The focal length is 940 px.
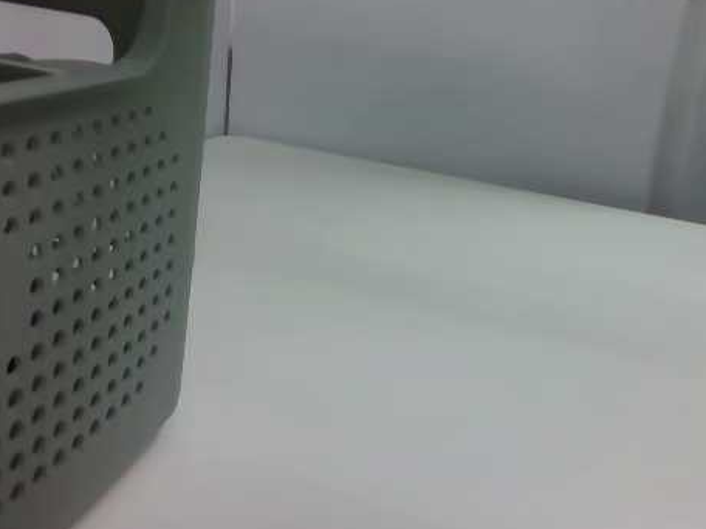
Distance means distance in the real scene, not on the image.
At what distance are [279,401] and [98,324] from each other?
0.134 m

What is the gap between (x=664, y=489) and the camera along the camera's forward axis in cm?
38.7

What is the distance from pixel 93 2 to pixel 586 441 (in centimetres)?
28.0

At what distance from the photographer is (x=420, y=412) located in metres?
0.425

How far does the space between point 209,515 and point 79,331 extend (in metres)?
0.089

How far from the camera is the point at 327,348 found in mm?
474

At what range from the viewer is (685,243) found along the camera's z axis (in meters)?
0.707

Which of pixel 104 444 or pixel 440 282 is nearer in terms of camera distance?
pixel 104 444

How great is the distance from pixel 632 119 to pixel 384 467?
20.15 inches

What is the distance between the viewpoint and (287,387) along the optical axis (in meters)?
0.433

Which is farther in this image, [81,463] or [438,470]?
[438,470]

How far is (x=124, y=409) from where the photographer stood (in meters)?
0.335

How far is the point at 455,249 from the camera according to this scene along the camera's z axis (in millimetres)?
638

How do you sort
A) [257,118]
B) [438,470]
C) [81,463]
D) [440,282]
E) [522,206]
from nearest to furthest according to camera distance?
[81,463], [438,470], [440,282], [522,206], [257,118]

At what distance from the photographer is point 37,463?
0.287 metres

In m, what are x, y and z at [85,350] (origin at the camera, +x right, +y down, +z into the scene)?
(-0.084, 0.027, 0.300)

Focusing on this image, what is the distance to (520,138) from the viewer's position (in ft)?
2.700

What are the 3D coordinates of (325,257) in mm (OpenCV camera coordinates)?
(-17, -4, 599)

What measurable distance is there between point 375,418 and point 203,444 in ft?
0.254

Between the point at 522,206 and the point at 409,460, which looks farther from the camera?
the point at 522,206

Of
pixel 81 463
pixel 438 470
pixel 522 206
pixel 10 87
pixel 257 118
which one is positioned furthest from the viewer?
pixel 257 118

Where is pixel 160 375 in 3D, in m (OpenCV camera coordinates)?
(-0.073, 0.042, 0.361)

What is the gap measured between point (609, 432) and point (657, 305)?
176 millimetres
